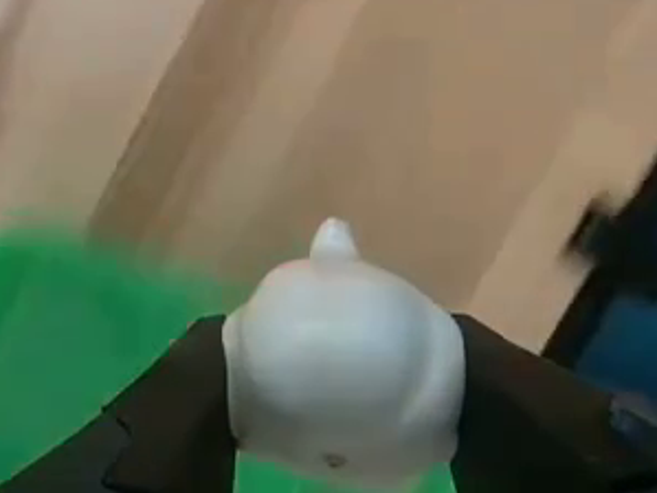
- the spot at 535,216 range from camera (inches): 10.9
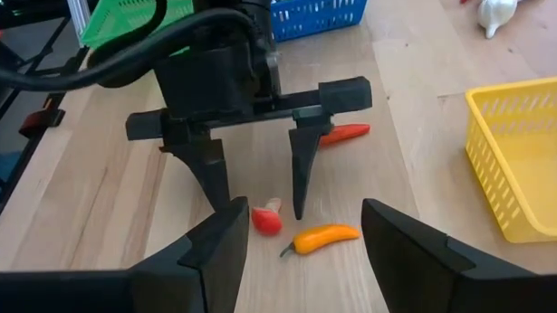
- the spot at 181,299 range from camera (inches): 2.0
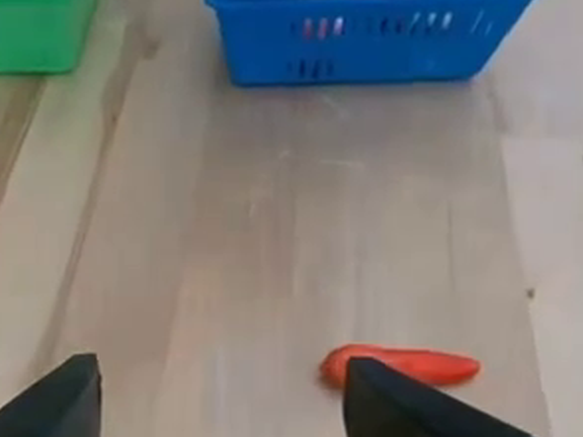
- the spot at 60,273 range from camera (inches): 10.5
